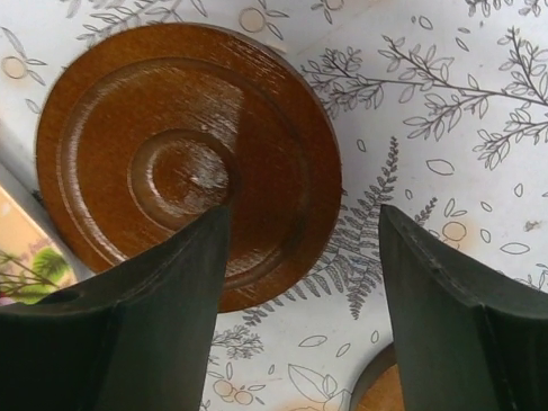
(1) How much do the fingers need to go left or right to get in line with the round reddish-brown wooden coaster at x=178, y=119? Reply in plain English.
Solution: I'd say 1.7in to the left.
(2) If the hand keeps moving straight where it points, how far until the fingertips are level with the round reddish-brown wooden coaster at x=178, y=119? Reply in plain English.
Solution: Approx. 1.0in.
